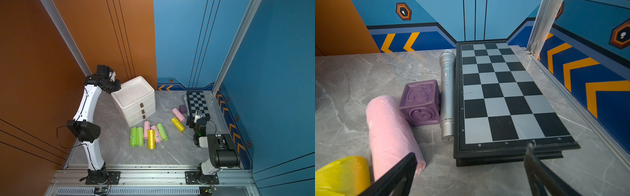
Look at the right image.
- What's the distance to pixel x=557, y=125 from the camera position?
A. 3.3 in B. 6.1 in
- B.
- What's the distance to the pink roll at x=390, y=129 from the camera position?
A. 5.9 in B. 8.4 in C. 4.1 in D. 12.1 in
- A.
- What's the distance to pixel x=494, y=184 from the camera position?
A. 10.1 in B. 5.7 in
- B.
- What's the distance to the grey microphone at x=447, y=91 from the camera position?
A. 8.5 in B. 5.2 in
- A.
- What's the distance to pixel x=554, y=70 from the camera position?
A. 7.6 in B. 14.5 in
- B.
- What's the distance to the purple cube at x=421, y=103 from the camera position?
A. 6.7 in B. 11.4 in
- A.
